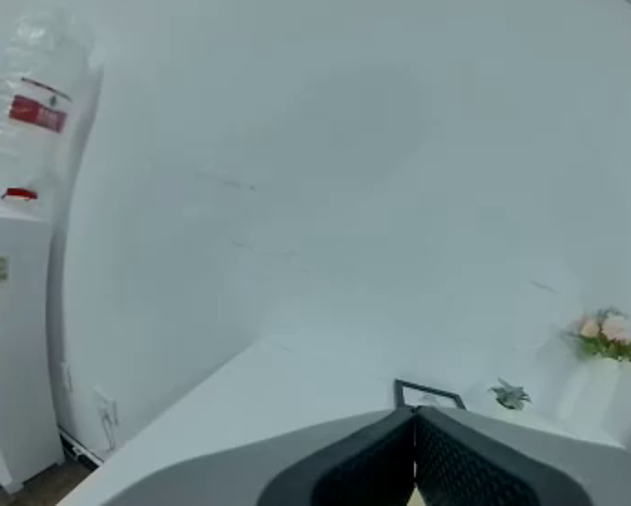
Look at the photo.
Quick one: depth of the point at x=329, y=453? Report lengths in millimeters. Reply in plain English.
The range from the camera to the point at x=329, y=453 is 69mm.
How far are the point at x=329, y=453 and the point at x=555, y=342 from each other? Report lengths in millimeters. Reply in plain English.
The distance separating the point at x=329, y=453 and the point at x=555, y=342 is roughly 689mm.
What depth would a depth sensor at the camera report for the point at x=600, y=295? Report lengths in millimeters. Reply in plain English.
The estimated depth of the point at x=600, y=295 from the camera is 423mm.
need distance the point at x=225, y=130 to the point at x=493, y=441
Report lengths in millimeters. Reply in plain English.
As the crow flies, the point at x=225, y=130 to the point at x=493, y=441 is 724mm.
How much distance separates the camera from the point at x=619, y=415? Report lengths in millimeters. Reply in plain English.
From the viewpoint of this photo, the point at x=619, y=415 is 391mm away.
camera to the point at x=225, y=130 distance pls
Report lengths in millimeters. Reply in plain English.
The point at x=225, y=130 is at a depth of 642mm.
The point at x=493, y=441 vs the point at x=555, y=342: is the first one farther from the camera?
No.
